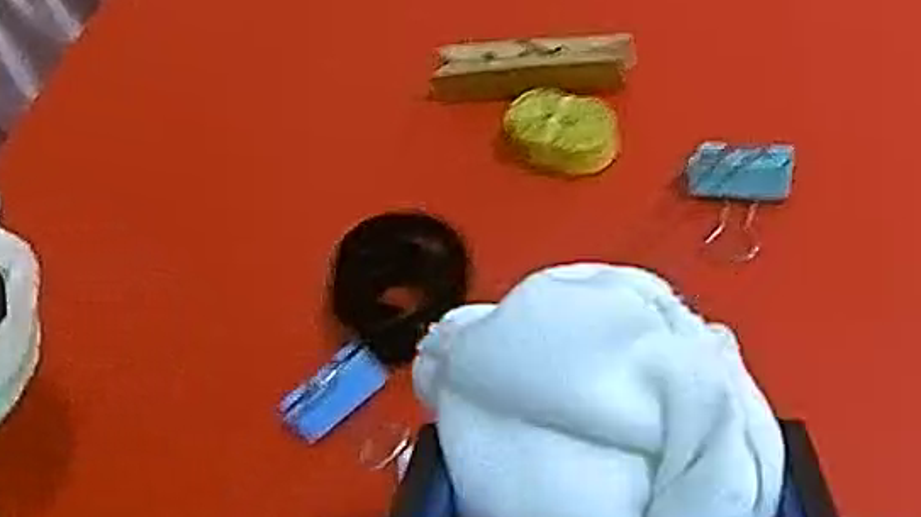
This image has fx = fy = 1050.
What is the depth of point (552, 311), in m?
0.11
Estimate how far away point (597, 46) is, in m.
0.30
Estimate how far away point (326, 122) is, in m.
0.33
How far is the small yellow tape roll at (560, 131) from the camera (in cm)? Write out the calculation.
Physical span ≈ 3.4 cm
Edges: (502, 120), (618, 145)
Span in pixels = sqrt((618 - 502)^2 + (145 - 120)^2) = 119 px
Depth = focal length * physical span / span in pixels = 1050 * 3.4 / 119 = 30.0 cm
